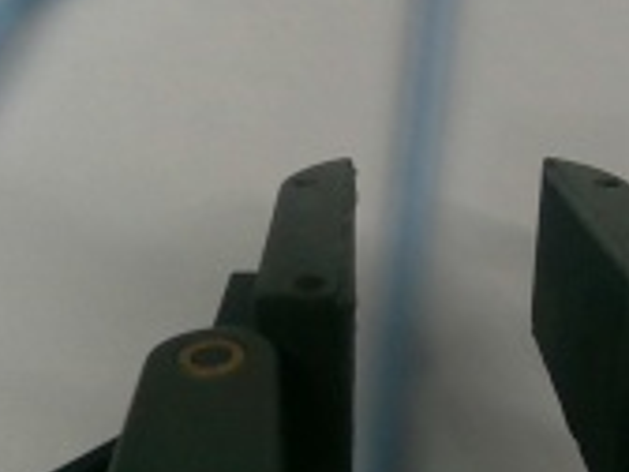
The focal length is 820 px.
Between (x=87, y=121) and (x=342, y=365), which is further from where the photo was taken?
(x=87, y=121)

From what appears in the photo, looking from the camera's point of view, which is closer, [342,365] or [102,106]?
[342,365]

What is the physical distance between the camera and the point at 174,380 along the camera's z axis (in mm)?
70

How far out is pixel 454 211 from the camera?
0.13 metres

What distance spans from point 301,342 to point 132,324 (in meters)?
0.07

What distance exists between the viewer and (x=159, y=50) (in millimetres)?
142

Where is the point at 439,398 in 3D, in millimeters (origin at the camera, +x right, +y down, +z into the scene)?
(20, 26, 132)

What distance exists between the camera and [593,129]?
12.9cm

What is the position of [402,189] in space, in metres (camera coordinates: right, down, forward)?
(0.015, -0.008, 0.134)

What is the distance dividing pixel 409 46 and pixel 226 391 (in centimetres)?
8.4

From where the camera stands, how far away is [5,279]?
0.15 meters

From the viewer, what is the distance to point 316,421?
77 millimetres

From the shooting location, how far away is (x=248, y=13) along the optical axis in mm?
140

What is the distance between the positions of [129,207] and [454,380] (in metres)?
0.06

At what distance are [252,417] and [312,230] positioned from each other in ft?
0.09

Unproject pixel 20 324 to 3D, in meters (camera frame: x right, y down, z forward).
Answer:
(-0.050, 0.015, 0.145)

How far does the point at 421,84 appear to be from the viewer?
0.441 feet

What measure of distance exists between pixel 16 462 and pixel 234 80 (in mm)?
75

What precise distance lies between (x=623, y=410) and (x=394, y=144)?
0.07 m

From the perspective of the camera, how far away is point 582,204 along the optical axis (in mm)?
88
